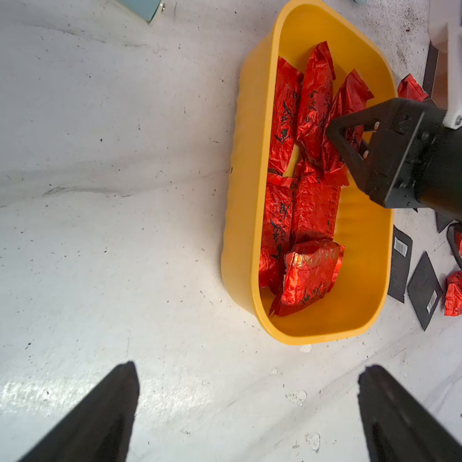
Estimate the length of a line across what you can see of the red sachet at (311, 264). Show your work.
Real span: about 6.0 cm
Edge pixels: (299, 310), (319, 240)
Apparent span = sqrt((319 - 299)^2 + (310 - 240)^2) = 73 px
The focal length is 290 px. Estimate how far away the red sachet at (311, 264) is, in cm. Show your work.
Depth = focal length * real span / apparent span = 290 * 6.0 / 73 = 23.8 cm
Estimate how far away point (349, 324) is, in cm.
25.7
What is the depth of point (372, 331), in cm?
38.0
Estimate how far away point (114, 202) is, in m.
0.20
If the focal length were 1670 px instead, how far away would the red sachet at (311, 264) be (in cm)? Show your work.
Depth = focal length * real span / apparent span = 1670 * 6.0 / 73 = 137.3 cm
